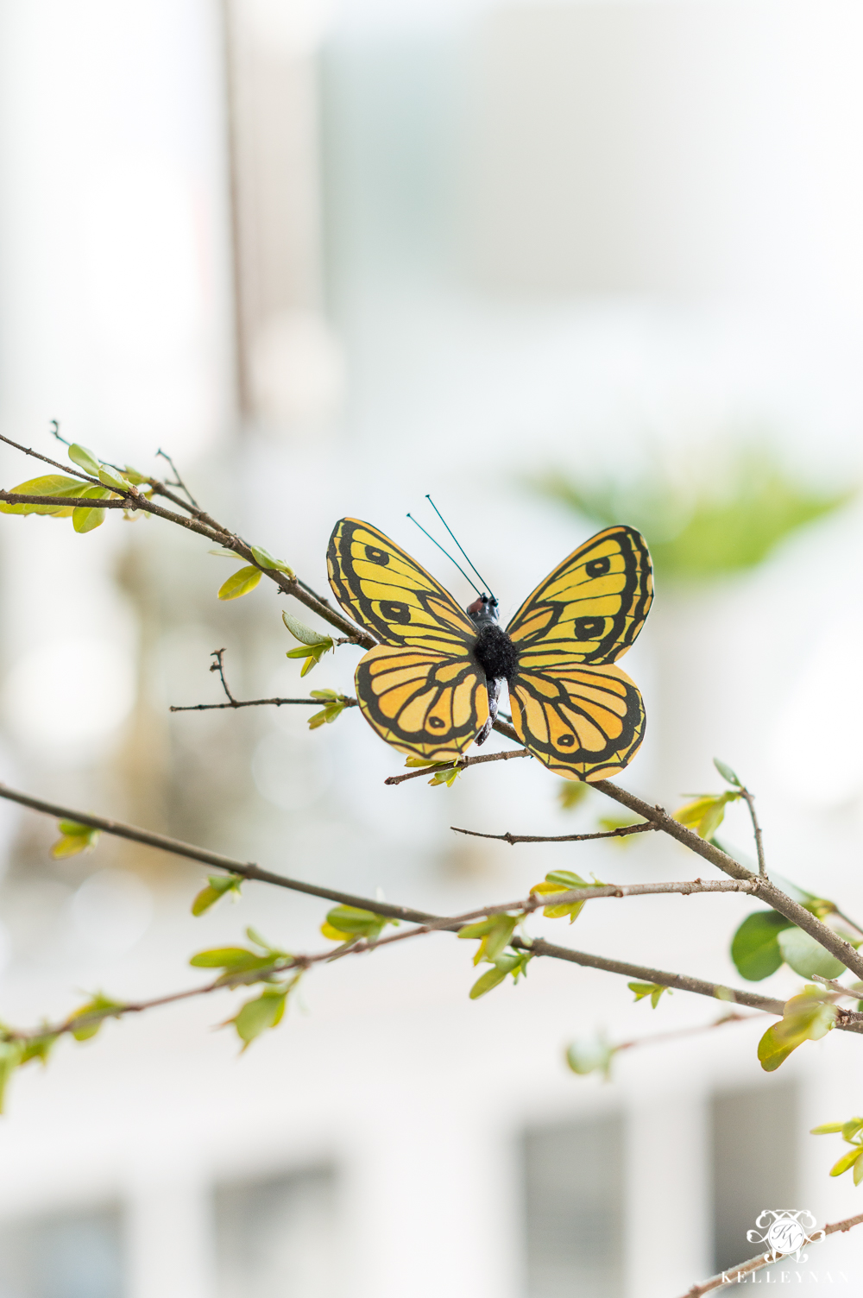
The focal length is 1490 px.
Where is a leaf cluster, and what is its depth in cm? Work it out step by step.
Location: (250, 973)
Edges: (198, 895), (272, 1027)
Span in pixels = sqrt((272 - 198)^2 + (1027 - 895)^2) = 151 px
True span: about 3.8 cm
Distance from the camera = focal length * true span / span in pixels = 1490 * 3.8 / 151 = 37.5 cm
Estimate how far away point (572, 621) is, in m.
0.35
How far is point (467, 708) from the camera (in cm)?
32.1
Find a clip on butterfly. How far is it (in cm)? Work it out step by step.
Location: (481, 656)
Edges: (345, 612), (636, 687)
Span in pixels = sqrt((636 - 345)^2 + (687 - 612)^2) = 301 px
True span: about 6.8 cm
Distance from the camera = focal length * true span / span in pixels = 1490 * 6.8 / 301 = 33.7 cm
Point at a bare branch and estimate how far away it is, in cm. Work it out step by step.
Location: (561, 837)
Edges: (455, 832), (657, 827)
Span in pixels = sqrt((657 - 455)^2 + (832 - 827)^2) = 202 px
True span: about 4.4 cm
Distance from the camera = focal length * true span / span in pixels = 1490 * 4.4 / 202 = 32.5 cm
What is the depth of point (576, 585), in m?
0.35
